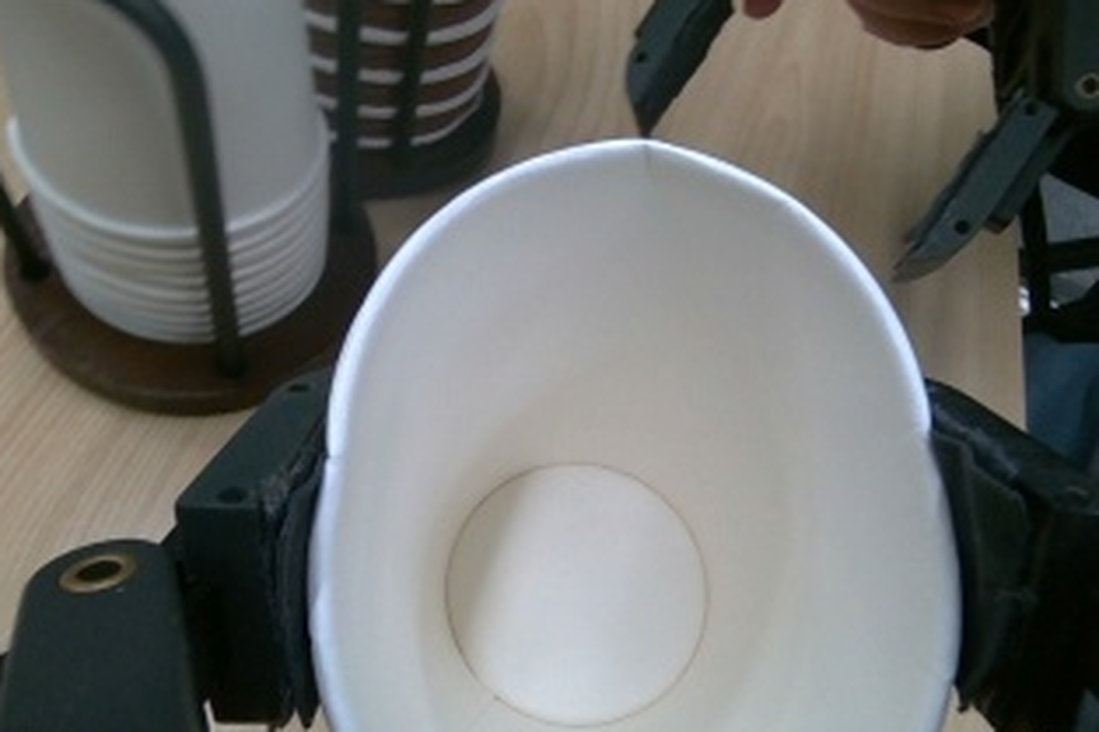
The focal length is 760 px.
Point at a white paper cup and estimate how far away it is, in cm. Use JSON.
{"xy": [638, 604], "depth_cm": 13.2}
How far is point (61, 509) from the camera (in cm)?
19.6
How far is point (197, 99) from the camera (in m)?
0.135
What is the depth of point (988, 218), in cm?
16.2
